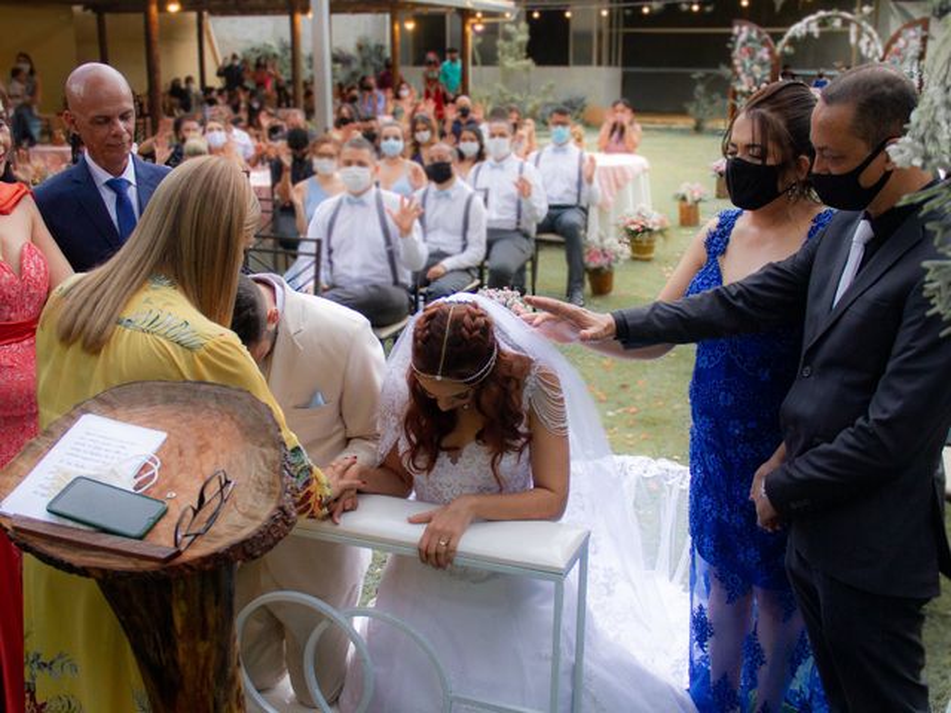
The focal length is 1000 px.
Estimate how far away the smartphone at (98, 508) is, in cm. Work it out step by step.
Edge pixels: (58, 493), (157, 523)
Actual size parallel to the image plane ≈ 17.8 cm
Size in pixels = √((157 − 58)² + (523 − 493)²) = 103 px
Distance from the camera = focal length × actual size ÷ size in pixels = 1000 × 17.8 ÷ 103 = 172.8 cm
